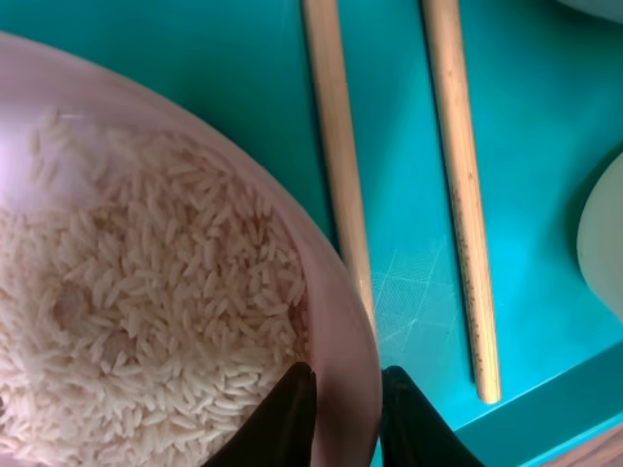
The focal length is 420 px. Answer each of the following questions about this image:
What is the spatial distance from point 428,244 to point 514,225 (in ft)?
0.082

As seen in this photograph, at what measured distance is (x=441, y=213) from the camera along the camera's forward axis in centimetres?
11.0

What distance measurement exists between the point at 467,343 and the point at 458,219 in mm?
43

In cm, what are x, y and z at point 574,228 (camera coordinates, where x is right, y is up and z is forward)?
(7.5, 0.1, 11.4)

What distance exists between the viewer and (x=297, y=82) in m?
0.097

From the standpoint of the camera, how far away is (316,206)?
106 millimetres

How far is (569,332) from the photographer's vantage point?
0.128 meters

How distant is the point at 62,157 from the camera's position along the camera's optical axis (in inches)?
3.56

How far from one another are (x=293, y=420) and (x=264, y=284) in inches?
1.33

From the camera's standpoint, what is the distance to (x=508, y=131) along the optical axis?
0.338ft

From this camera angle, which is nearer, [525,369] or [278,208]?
[278,208]

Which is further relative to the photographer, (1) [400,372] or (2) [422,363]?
(2) [422,363]

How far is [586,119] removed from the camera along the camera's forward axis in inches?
4.05

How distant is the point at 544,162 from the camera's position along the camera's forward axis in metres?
0.107

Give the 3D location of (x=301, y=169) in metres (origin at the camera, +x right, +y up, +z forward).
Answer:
(-0.002, 0.016, 0.103)

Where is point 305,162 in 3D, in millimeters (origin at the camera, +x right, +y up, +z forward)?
(-1, 17, 103)

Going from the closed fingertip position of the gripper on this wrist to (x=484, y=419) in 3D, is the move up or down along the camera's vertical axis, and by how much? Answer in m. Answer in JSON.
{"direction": "down", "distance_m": 0.030}

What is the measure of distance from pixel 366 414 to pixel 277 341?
28 millimetres

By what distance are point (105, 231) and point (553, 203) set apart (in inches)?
4.42

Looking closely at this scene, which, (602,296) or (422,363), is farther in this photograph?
(422,363)

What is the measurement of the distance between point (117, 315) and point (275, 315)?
0.035 metres

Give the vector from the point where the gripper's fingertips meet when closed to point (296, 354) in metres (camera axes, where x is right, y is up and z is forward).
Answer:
(-0.011, 0.005, 0.006)

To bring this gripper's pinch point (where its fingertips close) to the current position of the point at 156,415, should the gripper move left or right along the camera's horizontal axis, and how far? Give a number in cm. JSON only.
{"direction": "left", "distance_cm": 4.5}

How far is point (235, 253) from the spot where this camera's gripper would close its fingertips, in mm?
38

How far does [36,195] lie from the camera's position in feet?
0.303
